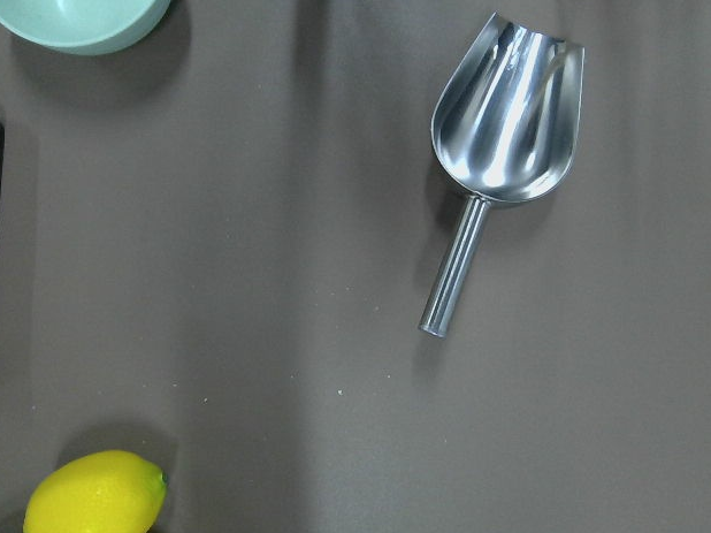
Input: Need depth of the surface at [222, 158] from the camera.
1. 63.1 cm 2. 39.4 cm
Output: 2
Input: Work out how far the surface at [62, 474] is from the surface at [529, 501].
1. 19.8 cm 2. 31.8 cm
Output: 2
Input: Where along the depth axis is the surface at [529, 501], counting from the camera?
1. 142.7 cm 2. 73.9 cm 3. 38.3 cm
Output: 3
Input: How far is the surface at [62, 474] from me, looking through this camera?
1. 33.9 cm 2. 60.7 cm
Output: 1
Input: distance from camera to the surface at [682, 395]?
1. 38.6 cm 2. 5.9 cm 3. 11.0 cm 4. 20.6 cm
Output: 1
Input: What's the distance from my viewpoint to the surface at [588, 504]?
1. 20.9 cm 2. 38.3 cm 3. 11.4 cm
Output: 2
Input: Looking at this photo, what's the depth of the surface at [628, 440]?
1. 72.9 cm 2. 138.1 cm 3. 38.5 cm
Output: 3
